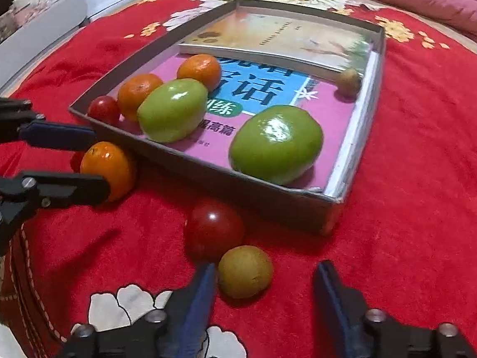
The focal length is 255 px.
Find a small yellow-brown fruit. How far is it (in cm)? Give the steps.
Pixel: (245, 271)
Opposite edges: (238, 246), (251, 300)
Apparent size = √((251 - 238)² + (300 - 246)²) = 56 px
Physical size ≈ 2.7 cm
Depth = focal length × physical size / apparent size = 255 × 2.7 / 56 = 12.3 cm
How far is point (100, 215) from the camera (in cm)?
14.6
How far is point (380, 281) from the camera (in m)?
0.119
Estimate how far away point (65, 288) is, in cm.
11.9
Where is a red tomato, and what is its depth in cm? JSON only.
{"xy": [214, 228], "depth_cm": 12.2}
